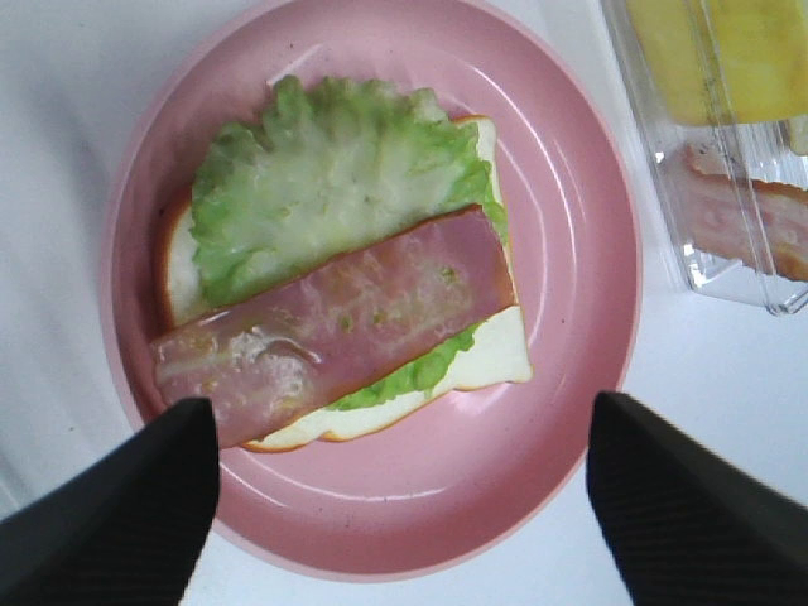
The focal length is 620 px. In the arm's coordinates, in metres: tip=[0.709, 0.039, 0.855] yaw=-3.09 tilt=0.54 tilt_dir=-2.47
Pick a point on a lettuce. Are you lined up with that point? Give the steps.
Lettuce: pixel (322, 177)
Going straight down, the gripper lands at: (276, 359)
Error right in the image ≈ 0.016 m
Error up in the image ≈ 0.059 m
Image right, in the arm's axes = (cos(yaw), sin(yaw)) = (cos(-3.09), sin(-3.09)) = (-0.999, -0.052)
Image up, in the arm's axes = (-sin(yaw), cos(yaw)) = (0.052, -0.999)
Move = error right · image right + error up · image up = 0.016 · (-0.999, -0.052) + 0.059 · (0.052, -0.999) = (-0.013, -0.060) m
New position = tip + move = (0.709, 0.039) + (-0.013, -0.060) = (0.696, -0.021) m
Distance to move = √((-0.013)² + (-0.060)²) = 0.061 m
Lined up (within 0.02 m)? 0.061 ≥ 0.02, so no
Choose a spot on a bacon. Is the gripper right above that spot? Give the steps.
Bacon: pixel (333, 323)
Going straight down, the gripper lands at: (276, 359)
Error right in the image ≈ 0.019 m
Error up in the image ≈ 0.011 m
Image right, in the arm's axes = (cos(yaw), sin(yaw)) = (cos(-3.09), sin(-3.09)) = (-0.999, -0.052)
Image up, in the arm's axes = (-sin(yaw), cos(yaw)) = (0.052, -0.999)
Move = error right · image right + error up · image up = 0.019 · (-0.999, -0.052) + 0.011 · (0.052, -0.999) = (-0.018, -0.012) m
New position = tip + move = (0.709, 0.039) + (-0.018, -0.012) = (0.691, 0.027) m
Distance to move = √((-0.018)² + (-0.012)²) = 0.022 m
Lined up (within 0.02 m)? 0.022 ≥ 0.02, so no
